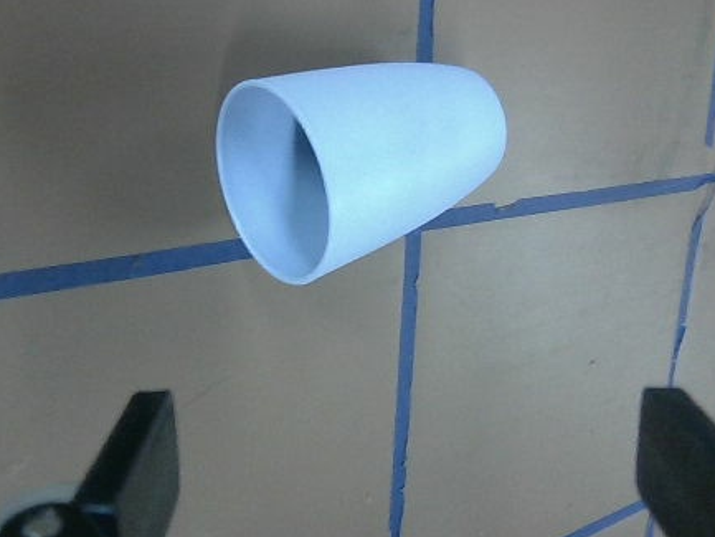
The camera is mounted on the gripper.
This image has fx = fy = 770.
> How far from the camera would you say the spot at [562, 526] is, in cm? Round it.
About 53 centimeters.
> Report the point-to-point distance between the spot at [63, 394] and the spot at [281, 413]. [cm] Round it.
About 10 centimeters.
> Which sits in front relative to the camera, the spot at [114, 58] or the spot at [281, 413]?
The spot at [114, 58].
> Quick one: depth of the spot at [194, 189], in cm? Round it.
About 32 centimeters.
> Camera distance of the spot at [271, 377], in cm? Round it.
About 37 centimeters.
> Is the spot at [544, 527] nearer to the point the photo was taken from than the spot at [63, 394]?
No.
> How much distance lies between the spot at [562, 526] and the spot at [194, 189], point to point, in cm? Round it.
About 36 centimeters.
